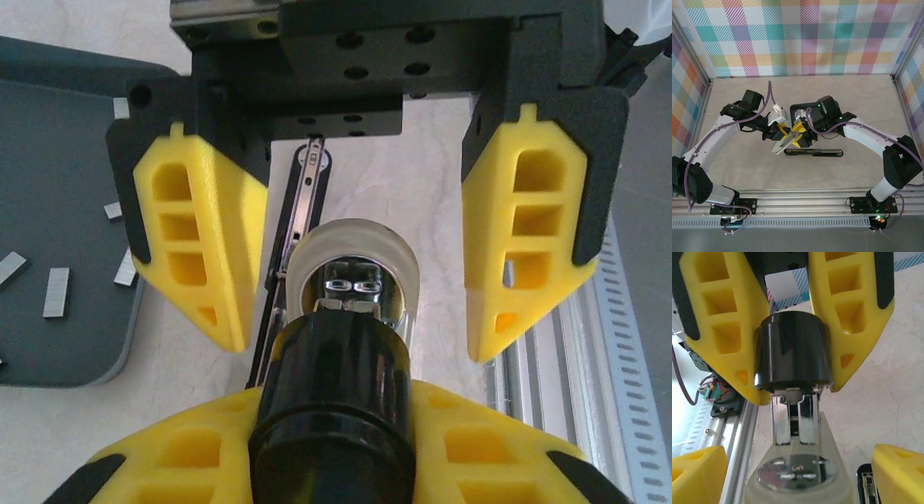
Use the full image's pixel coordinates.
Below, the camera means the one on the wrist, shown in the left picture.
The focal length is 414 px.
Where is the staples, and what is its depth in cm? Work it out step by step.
Pixel: (56, 291)
Opposite edges: (53, 318), (60, 267)
Size in pixels = sqrt((60 - 53)**2 + (318 - 267)**2) = 51 px
Real size ~ 3.6 cm
Depth = focal length * real size / size in pixels = 414 * 3.6 / 51 = 29.2 cm
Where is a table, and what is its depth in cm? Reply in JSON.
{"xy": [420, 168], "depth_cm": 42.0}
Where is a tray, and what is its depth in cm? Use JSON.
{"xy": [51, 159], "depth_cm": 33.4}
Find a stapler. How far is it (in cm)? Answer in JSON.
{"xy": [336, 399], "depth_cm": 6.3}
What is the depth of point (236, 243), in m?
0.120
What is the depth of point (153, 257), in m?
0.111
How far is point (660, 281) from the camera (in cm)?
42.7
